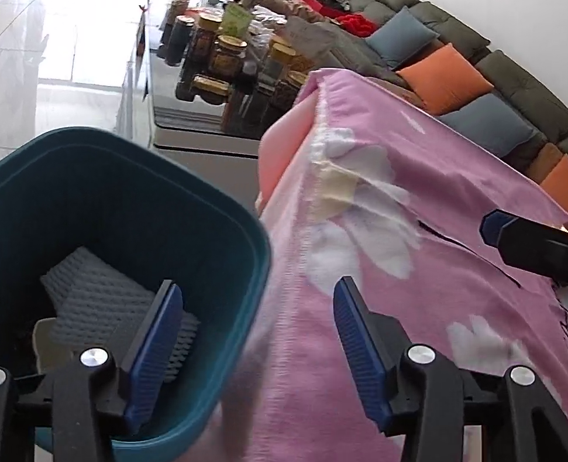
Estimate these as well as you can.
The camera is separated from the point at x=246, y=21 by 93 cm.
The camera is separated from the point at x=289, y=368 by 13 cm.
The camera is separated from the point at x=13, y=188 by 18 cm.
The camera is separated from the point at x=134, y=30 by 178 cm.
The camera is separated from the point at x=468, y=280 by 21 cm.
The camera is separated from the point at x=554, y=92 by 142 cm.
